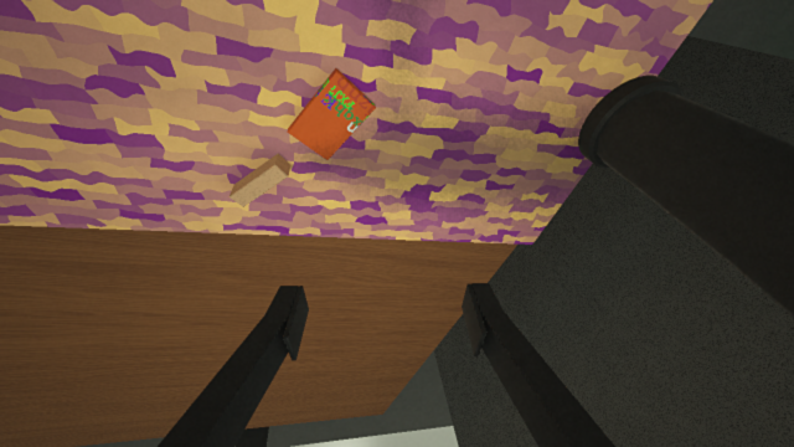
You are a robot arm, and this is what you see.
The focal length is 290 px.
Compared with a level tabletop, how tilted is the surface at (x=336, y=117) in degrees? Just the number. 0
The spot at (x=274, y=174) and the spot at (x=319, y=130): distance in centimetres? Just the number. 5
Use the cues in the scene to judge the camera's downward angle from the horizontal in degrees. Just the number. 46
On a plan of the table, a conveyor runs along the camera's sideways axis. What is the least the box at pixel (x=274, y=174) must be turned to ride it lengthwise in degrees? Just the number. 31
